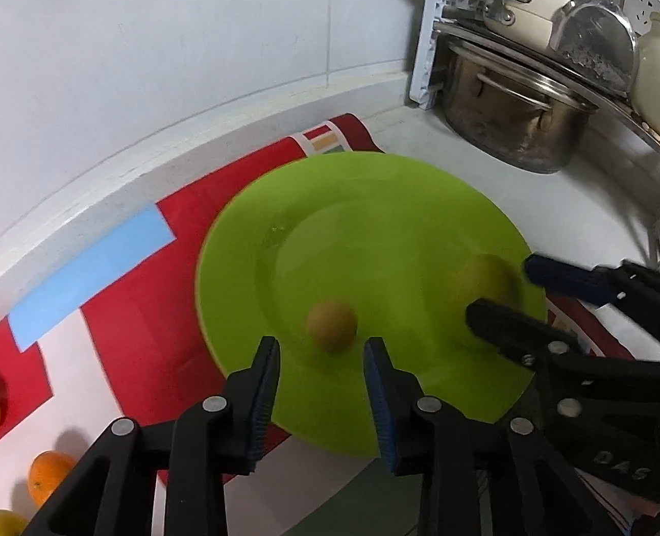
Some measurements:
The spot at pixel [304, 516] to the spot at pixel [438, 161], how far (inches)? Just about 12.2 in.
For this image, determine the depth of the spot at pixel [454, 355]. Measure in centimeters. Looks like 16.2 cm.
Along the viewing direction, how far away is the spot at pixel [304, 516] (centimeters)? Looks like 11.4 cm.
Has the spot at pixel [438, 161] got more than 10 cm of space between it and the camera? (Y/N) Y
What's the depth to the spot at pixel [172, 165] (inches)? The camera is 8.1 in from the spot at pixel [172, 165].
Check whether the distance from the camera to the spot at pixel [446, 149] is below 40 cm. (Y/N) Y
